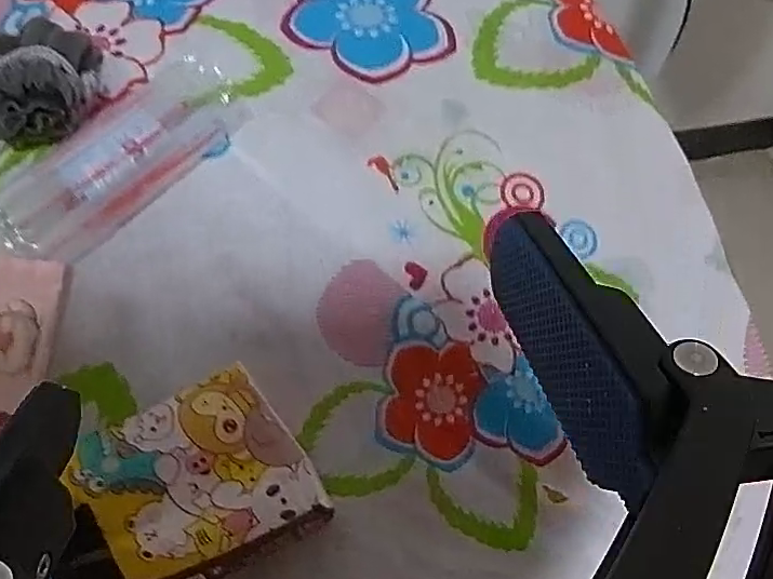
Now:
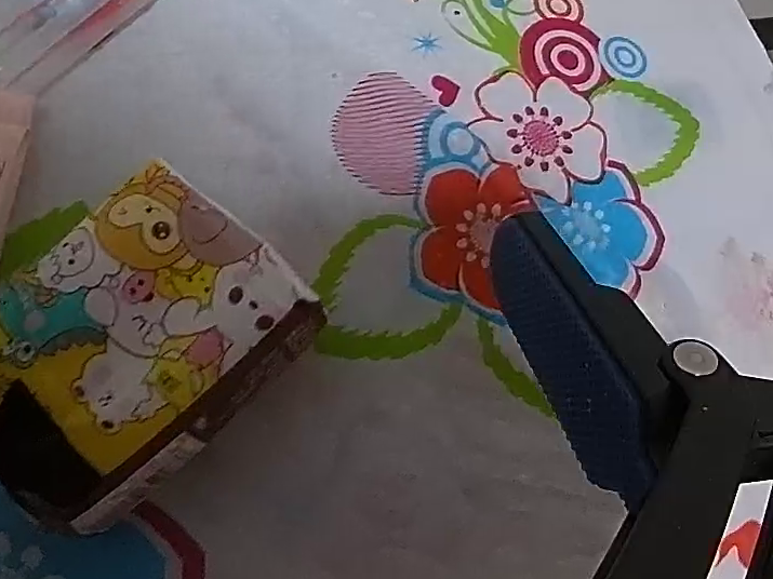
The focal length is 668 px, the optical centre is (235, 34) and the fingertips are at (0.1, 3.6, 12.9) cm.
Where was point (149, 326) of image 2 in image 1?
[200, 493]
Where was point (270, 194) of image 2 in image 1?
[264, 362]
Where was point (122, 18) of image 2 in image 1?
[143, 201]
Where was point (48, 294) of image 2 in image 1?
[128, 448]
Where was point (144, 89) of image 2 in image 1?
[161, 265]
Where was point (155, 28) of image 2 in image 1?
[170, 210]
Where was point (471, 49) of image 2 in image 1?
[441, 236]
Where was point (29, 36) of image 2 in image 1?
[63, 216]
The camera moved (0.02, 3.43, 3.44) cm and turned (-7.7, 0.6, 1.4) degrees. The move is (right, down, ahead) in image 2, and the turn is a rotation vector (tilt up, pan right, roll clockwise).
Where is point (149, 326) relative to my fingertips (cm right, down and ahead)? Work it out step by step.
Match in image 1: (200, 493)
Lens distortion: too large to triangulate
Depth by eye ≈ 11.4 cm
Right of the camera ≈ -1.6 cm
Down from the camera ≈ 5.4 cm
Offset = (right, down, depth) - fingertips = (-1.6, 5.4, 11.4) - (0.1, 3.6, 12.9) = (-1.7, 1.8, -1.5) cm
Would the fingertips close on that exact spot? maybe
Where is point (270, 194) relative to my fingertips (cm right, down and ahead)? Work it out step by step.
Match in image 1: (264, 362)
Lens distortion: too large to triangulate
Depth by eye ≈ 16.5 cm
Right of the camera ≈ 0.9 cm
Down from the camera ≈ 4.1 cm
Offset = (right, down, depth) - fingertips = (0.9, 4.1, 16.5) - (0.1, 3.6, 12.9) = (0.8, 0.5, 3.6) cm
Would the fingertips close on that exact spot? no
